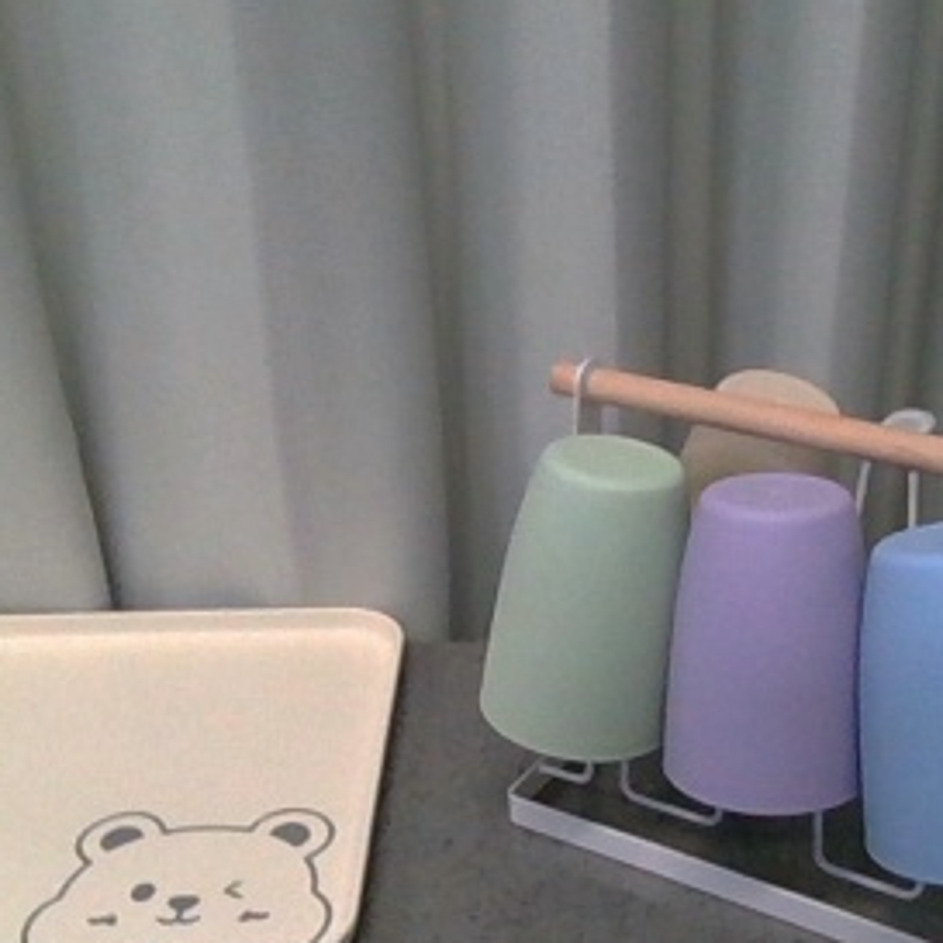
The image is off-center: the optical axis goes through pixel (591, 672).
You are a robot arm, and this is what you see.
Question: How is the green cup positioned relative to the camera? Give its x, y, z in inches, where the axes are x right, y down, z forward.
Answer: (0.1, -1.6, 19.1)

